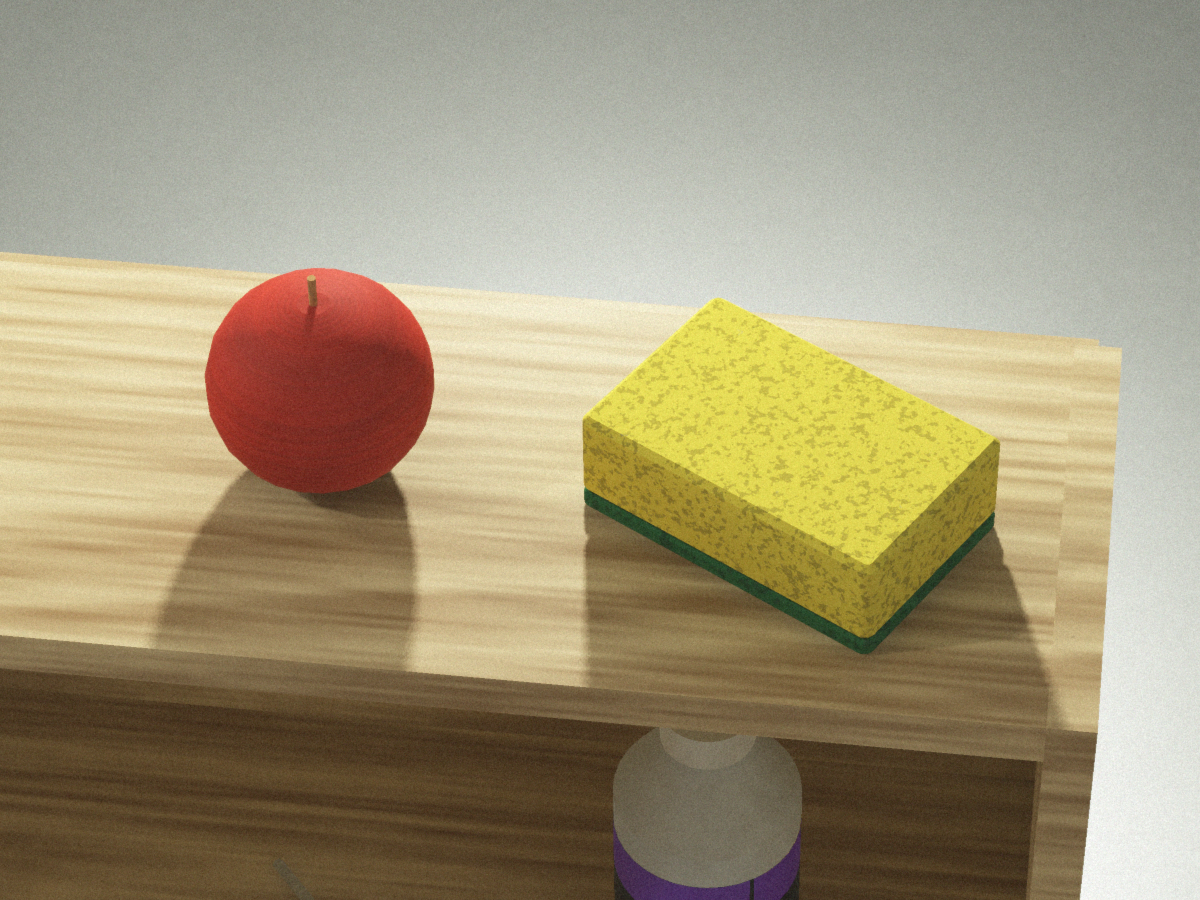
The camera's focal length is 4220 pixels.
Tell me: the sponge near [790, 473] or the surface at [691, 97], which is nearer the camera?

The sponge near [790, 473].

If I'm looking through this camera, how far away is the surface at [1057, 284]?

1.96 metres.

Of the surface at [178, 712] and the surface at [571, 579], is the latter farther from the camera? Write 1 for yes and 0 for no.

0

